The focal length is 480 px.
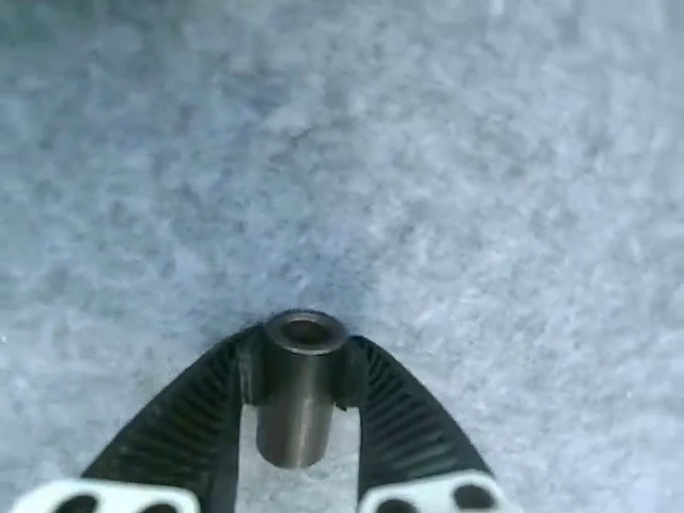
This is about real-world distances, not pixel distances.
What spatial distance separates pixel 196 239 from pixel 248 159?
0.081 ft

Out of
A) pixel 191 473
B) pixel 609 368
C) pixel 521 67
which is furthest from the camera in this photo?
pixel 609 368

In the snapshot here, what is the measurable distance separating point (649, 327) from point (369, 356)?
7.6 centimetres

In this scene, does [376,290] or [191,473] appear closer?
[191,473]

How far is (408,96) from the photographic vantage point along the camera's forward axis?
0.105 meters

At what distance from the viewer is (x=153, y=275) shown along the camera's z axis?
0.122m

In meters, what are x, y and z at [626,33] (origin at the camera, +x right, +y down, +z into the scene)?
(0.058, -0.046, 0.100)

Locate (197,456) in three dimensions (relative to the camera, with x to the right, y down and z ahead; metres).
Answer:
(-0.026, 0.035, 0.084)

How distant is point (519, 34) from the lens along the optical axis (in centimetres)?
10.0

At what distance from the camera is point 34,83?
0.339 feet

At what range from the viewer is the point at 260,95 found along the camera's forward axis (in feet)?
0.343

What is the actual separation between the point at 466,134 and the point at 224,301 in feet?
0.238

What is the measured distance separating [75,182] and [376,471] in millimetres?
92

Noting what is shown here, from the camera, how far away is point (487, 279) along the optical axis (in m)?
0.123

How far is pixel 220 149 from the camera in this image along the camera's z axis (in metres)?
0.109

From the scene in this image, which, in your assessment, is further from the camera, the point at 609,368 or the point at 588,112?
the point at 609,368

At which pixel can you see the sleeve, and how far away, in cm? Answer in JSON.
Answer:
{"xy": [296, 422], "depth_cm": 11.7}

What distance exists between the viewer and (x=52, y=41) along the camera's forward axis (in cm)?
10.0
